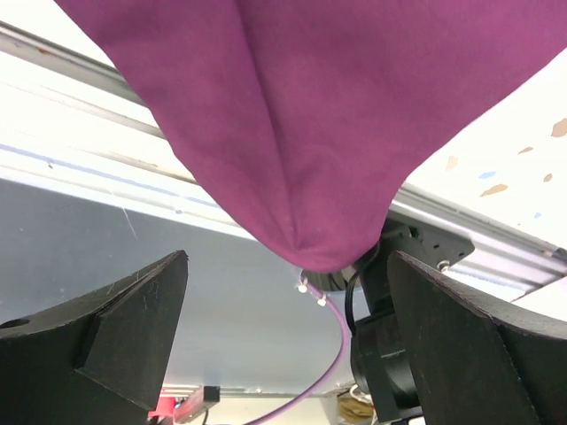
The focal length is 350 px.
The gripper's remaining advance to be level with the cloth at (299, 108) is 10.3 cm.
